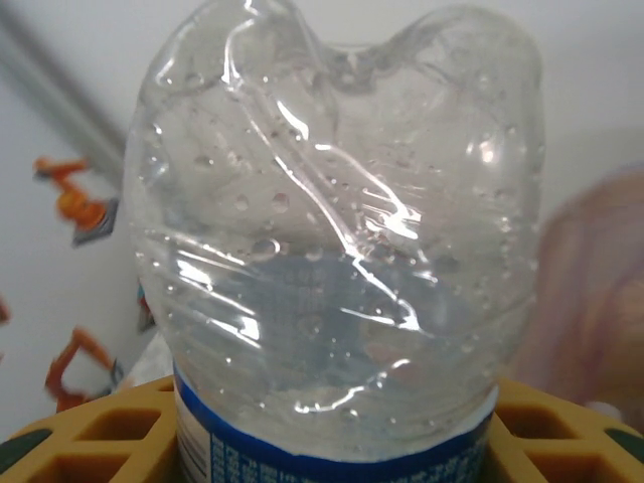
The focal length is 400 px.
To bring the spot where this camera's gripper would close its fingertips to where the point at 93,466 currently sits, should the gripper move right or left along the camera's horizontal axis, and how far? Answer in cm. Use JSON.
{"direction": "left", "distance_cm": 3.5}

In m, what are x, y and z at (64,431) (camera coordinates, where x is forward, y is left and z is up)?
(0.063, 0.042, -0.031)

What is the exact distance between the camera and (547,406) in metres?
0.071

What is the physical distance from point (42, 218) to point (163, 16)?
0.431 m

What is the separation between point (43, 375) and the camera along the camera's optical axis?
72.3 cm

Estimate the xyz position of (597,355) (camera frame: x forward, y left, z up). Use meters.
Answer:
(0.349, -0.244, -0.102)

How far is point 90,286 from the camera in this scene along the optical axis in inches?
30.85

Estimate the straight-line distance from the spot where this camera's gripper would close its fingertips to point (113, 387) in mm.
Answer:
906

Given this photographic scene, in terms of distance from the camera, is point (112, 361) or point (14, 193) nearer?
point (14, 193)

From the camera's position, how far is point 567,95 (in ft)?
1.254

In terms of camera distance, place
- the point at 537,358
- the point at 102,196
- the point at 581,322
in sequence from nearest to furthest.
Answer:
the point at 537,358, the point at 581,322, the point at 102,196

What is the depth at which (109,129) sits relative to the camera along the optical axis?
0.780m

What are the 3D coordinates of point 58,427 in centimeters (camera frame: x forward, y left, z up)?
(6.5, 4.4, -3.1)

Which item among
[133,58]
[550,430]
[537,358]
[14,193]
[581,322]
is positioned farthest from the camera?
[14,193]

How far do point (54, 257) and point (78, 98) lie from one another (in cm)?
29.9

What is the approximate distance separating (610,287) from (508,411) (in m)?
0.286

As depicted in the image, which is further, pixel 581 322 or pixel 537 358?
pixel 581 322

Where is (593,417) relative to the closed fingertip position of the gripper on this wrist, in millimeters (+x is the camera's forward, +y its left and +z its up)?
(-27, -45, 4)

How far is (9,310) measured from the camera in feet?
2.216

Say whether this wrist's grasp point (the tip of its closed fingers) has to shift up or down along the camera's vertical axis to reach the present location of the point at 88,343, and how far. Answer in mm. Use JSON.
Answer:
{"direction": "down", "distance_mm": 172}

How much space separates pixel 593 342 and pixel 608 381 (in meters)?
0.049

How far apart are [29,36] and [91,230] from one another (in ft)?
1.138

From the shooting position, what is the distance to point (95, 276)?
2.591 feet

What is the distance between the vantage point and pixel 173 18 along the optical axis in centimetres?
52.6

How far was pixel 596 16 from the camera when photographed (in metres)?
0.325

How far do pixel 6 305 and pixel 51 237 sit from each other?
133 mm

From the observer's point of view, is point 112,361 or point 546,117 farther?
point 112,361
